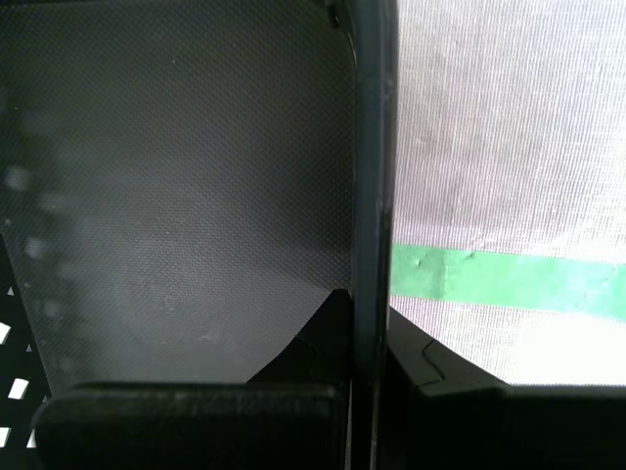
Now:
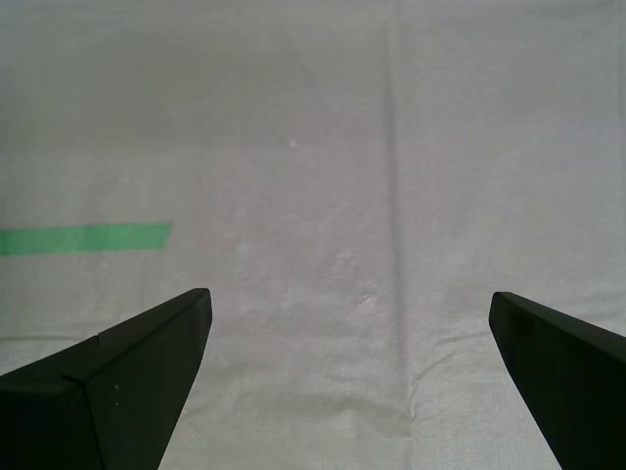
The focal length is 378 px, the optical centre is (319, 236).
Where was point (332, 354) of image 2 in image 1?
out of view
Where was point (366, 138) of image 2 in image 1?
out of view
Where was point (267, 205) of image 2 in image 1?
out of view
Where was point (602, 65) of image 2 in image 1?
out of view
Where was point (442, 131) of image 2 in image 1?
out of view
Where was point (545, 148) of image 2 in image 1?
out of view
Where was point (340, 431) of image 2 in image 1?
out of view
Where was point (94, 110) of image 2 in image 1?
out of view
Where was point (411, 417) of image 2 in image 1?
out of view
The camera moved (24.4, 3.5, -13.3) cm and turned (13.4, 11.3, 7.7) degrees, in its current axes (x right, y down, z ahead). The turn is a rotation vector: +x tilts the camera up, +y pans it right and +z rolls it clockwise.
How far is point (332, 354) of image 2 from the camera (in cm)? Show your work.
Match in image 1: out of view, so can't triangulate
Estimated depth ≈ 27.0 cm
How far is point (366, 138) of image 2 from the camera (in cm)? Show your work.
Match in image 1: out of view, so can't triangulate
Estimated depth ≈ 27.2 cm
